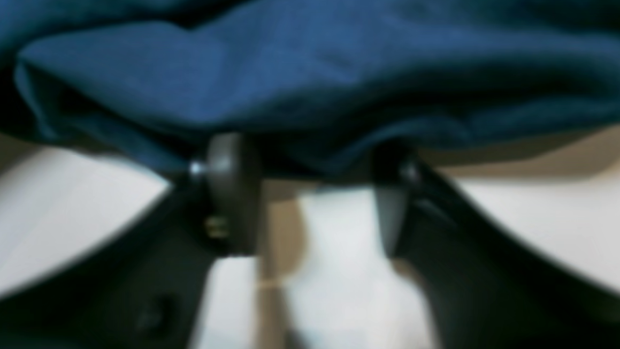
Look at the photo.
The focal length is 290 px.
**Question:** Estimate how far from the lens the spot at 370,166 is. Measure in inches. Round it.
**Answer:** 4 inches.

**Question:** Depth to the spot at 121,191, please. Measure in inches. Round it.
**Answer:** 5 inches.

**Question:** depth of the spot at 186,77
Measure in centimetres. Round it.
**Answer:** 10 centimetres.

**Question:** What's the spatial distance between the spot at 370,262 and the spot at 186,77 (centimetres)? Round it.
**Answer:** 9 centimetres.

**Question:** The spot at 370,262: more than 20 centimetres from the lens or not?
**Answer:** No.

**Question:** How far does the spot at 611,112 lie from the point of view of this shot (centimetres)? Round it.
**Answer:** 9 centimetres.

